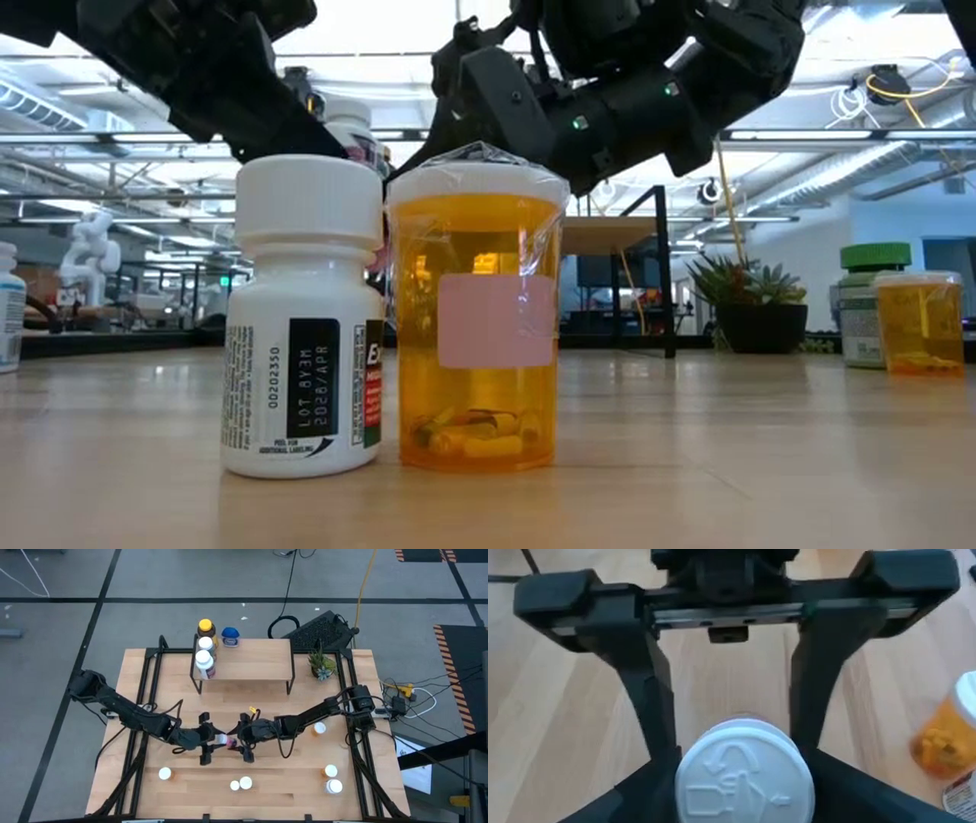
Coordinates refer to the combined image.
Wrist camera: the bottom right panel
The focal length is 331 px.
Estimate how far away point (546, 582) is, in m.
0.136
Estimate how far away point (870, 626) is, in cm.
13.2
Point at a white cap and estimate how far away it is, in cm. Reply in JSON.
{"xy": [742, 788], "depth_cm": 8.6}
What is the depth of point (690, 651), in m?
0.303
